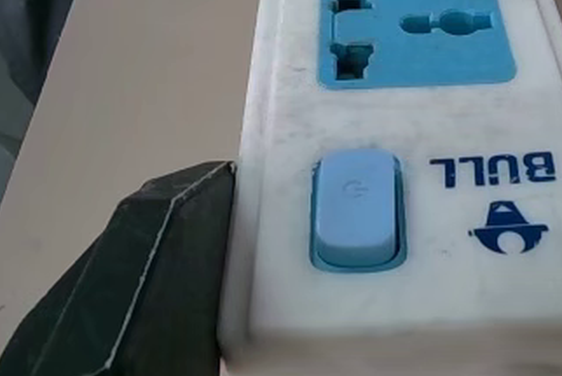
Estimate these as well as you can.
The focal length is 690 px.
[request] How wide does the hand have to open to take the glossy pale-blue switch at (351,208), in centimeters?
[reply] 1.2 cm
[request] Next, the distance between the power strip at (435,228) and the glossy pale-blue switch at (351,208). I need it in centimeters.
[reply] 1.1 cm
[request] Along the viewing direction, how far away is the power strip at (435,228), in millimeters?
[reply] 90 mm
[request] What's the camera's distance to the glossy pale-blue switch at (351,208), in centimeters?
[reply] 8.9 cm
